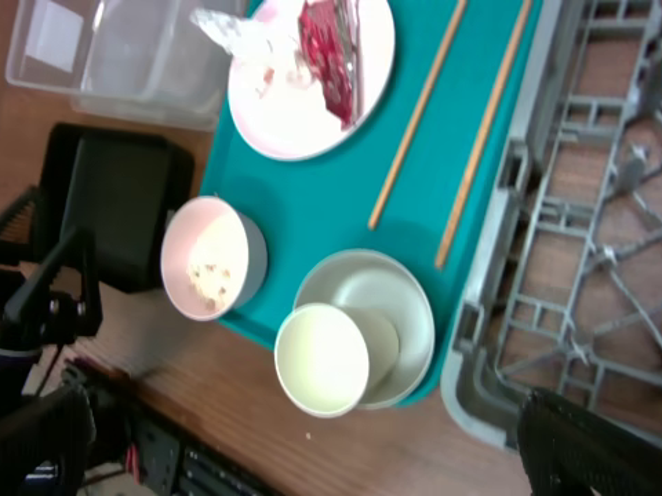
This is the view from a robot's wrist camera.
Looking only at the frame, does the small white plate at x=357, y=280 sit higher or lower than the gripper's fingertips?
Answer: Higher.
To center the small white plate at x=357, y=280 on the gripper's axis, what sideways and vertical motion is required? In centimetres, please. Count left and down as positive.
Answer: -4.4, +11.4
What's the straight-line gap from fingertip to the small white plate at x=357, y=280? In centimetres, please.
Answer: 29.1
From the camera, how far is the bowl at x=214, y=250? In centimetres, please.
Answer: 47.5
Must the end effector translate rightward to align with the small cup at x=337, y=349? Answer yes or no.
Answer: Yes.
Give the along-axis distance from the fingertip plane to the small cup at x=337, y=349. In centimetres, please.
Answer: 18.3
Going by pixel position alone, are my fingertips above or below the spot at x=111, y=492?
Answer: Above.
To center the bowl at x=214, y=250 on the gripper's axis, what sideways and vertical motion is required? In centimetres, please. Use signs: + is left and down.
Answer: +9.7, +13.0
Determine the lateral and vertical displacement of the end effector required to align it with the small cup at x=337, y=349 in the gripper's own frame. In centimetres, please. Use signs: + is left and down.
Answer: -2.2, +12.4
